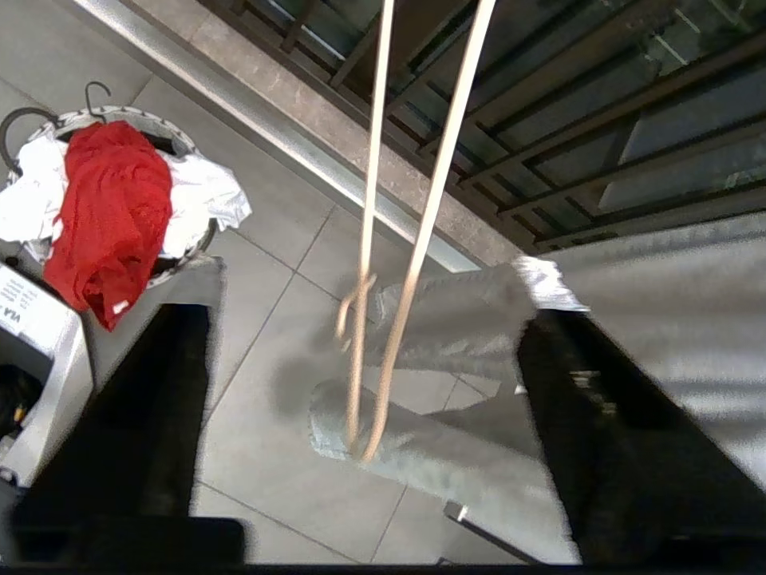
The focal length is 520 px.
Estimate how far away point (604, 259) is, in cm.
60.1
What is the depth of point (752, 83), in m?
0.752
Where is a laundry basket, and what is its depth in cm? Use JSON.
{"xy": [162, 132], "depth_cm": 110.0}
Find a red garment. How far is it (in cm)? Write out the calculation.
Position in the image: (116, 208)
Opposite edges: (94, 313), (129, 125)
Size in the image = sqrt((129 - 94)**2 + (313 - 125)**2) = 191 px
Real size ~ 39.0 cm
Depth = focal length * real size / size in the image = 520 * 39.0 / 191 = 106.2 cm
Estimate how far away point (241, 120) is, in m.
1.415
